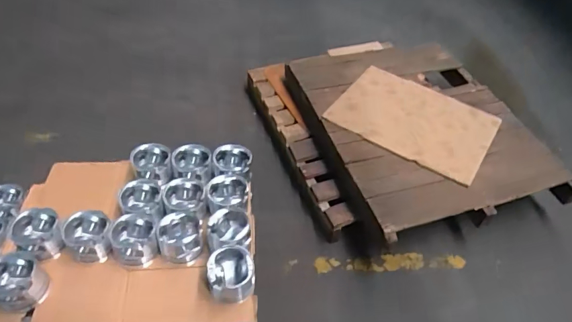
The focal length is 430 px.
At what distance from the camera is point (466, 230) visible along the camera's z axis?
5.357 feet

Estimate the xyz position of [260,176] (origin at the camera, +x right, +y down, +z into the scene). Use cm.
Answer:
(-11.4, 6.7, 189.7)

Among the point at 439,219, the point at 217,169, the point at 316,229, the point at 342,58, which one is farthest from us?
the point at 342,58

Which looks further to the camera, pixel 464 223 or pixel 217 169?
pixel 464 223

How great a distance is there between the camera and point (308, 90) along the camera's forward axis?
77.69 inches

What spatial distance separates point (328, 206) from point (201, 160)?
0.549 metres

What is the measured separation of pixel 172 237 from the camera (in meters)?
1.103

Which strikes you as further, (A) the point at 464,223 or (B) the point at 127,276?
(A) the point at 464,223

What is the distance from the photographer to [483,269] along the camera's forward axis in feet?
5.331

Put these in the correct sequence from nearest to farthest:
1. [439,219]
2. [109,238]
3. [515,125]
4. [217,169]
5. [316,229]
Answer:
[109,238], [217,169], [439,219], [316,229], [515,125]

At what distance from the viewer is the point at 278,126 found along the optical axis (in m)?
1.942

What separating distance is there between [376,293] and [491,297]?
453 millimetres

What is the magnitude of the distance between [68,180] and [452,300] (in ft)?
4.598

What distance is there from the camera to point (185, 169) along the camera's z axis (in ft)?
4.126

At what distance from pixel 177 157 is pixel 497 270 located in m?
1.262

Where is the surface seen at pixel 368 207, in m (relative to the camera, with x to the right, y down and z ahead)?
(0.291, 0.165, 1.515)

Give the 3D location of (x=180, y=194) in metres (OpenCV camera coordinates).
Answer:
(-0.295, 0.093, 1.203)

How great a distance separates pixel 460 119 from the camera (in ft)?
5.910

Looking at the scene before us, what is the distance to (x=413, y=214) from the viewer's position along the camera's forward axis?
1474 mm

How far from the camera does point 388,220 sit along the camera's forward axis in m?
1.474

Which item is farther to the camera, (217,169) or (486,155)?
(486,155)

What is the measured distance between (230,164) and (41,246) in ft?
1.788

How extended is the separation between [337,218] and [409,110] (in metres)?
0.575
